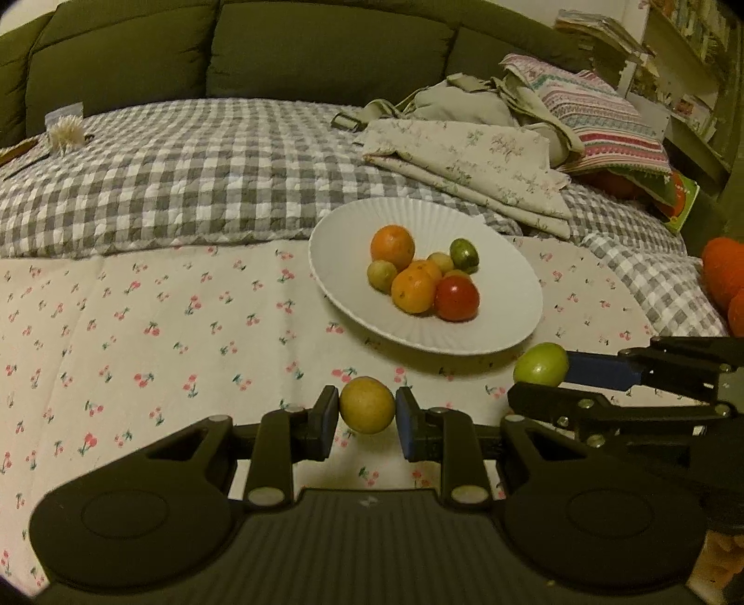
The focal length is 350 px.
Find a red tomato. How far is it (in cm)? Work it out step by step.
Location: (456, 297)
Opposite edges: (456, 273), (456, 322)
Size in pixels = 322 - 273 = 49 px
Physical size: about 3.9 cm
Distance = focal length * physical size / size in pixels = 350 * 3.9 / 49 = 27.9 cm
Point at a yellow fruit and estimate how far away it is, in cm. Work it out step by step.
Location: (367, 405)
Opposite edges: (367, 376), (367, 434)
Size in pixels = 434 - 376 = 58 px
Physical size: about 2.5 cm
Distance = focal length * physical size / size in pixels = 350 * 2.5 / 58 = 15.1 cm
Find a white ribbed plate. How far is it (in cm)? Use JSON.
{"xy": [507, 297], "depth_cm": 30.0}
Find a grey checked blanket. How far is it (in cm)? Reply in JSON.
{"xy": [185, 171], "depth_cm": 31.1}
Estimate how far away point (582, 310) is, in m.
0.329
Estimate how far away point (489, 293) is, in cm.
31.0
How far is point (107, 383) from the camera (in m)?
0.199
